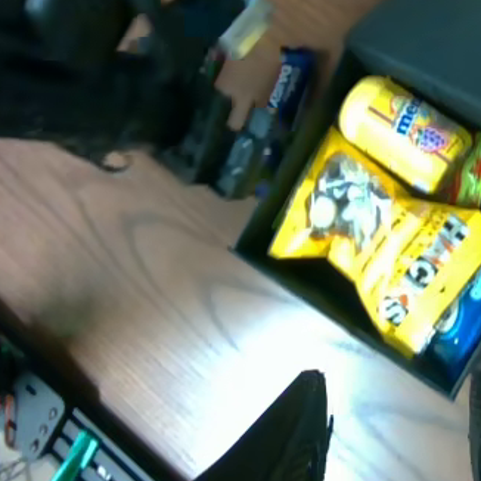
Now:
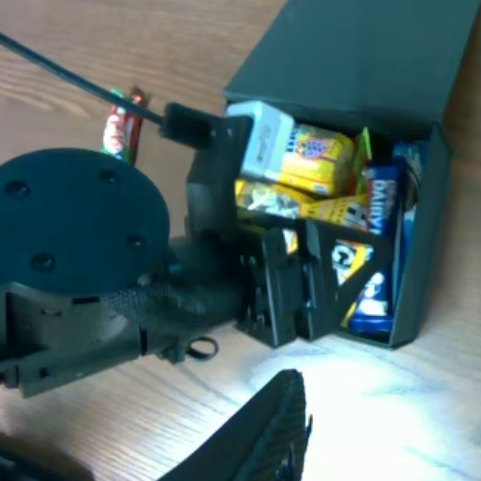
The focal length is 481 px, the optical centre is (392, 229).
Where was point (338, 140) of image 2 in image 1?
[460, 138]
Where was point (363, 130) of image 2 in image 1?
out of view
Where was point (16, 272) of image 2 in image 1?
moved
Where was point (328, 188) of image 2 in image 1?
[429, 187]
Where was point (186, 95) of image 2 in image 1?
[293, 17]
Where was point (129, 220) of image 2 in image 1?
moved
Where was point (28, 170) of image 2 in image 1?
moved
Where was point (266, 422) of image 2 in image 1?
on the gripper
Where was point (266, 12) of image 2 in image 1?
out of view
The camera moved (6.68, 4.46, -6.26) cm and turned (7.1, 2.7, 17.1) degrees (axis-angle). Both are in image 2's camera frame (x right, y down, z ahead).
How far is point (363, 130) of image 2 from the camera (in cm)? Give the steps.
Match in image 1: out of view, so can't triangulate
Estimated depth: about 42.6 cm
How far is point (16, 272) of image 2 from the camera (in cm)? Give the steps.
Match in image 1: it moved, so can't triangulate
Estimated depth: about 15.1 cm
